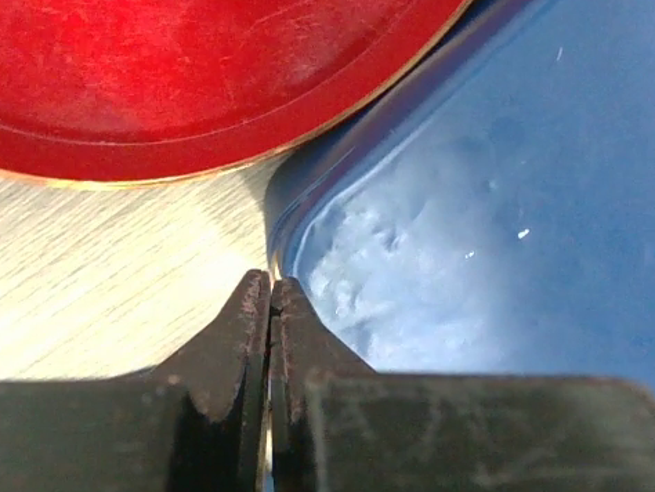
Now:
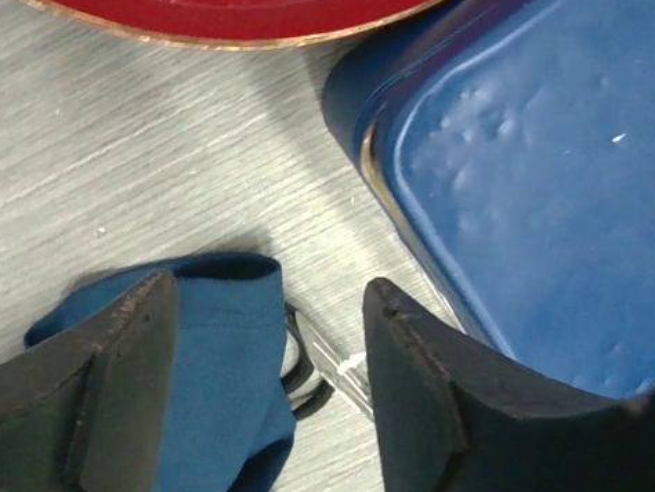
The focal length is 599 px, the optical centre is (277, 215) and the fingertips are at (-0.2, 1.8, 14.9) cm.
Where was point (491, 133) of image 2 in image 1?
[386, 247]
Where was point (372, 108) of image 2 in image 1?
[277, 232]
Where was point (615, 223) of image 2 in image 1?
[540, 315]
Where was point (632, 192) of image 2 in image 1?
[551, 281]
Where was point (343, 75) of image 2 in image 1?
[276, 187]
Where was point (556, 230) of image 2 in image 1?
[479, 329]
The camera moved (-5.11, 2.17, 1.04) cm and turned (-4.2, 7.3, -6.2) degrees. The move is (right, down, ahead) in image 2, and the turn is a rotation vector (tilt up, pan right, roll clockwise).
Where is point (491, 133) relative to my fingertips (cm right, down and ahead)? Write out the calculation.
In image 1: (386, 247)
Lens distortion: small
Corrected for the turn = (386, 247) rotated by (4.2, -7.3, 6.2) degrees = (307, 210)
Parallax in x = 307 − 491 = -184 px
Pixels from centre = 307 − 277 = 30 px
Depth = (focal length × move right − pixels from centre × move ahead) ÷ parallax = (599 × (-5.11) − 30 × 1.04) ÷ (-184) = (-3060.89 − 31.2) ÷ (-184) = -3092.09 ÷ (-184) = 16.8 cm
Right of the camera = (x − centre x) × depth ÷ focal length = (491 − 277) × 16.8 ÷ 599 = 6.0 cm
Down from the camera = (y − centre y) × depth ÷ focal length = (133 − 215) × 16.8 ÷ 599 = -2.3 cm
Offset = (right, down, depth) − fingertips = (6.0, -2.3, 16.8) − (-0.2, 1.8, 14.9) = (6.2, -4.1, 1.9) cm
If I closed now, would that point be between the fingertips? no
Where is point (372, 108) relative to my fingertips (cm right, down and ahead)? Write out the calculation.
In image 1: (277, 232)
Lens distortion: small
Corrected for the turn = (277, 232) rotated by (4.2, -7.3, 6.2) degrees = (201, 184)
Parallax in x = 201 − 372 = -171 px
Pixels from centre = 201 − 277 = -76 px
Depth = (focal length × move right − pixels from centre × move ahead) ÷ parallax = (599 × (-5.11) − (-76) × 1.04) ÷ (-171) = (-3060.89 − (-79.04)) ÷ (-171) = -2981.85 ÷ (-171) = 17.4 cm
Right of the camera = (x − centre x) × depth ÷ focal length = (372 − 277) × 17.4 ÷ 599 = 2.8 cm
Down from the camera = (y − centre y) × depth ÷ focal length = (108 − 215) × 17.4 ÷ 599 = -3.1 cm
Offset = (right, down, depth) − fingertips = (2.8, -3.1, 17.4) − (-0.2, 1.8, 14.9) = (3.0, -4.9, 2.5) cm
If I closed now, would that point be between the fingertips? no
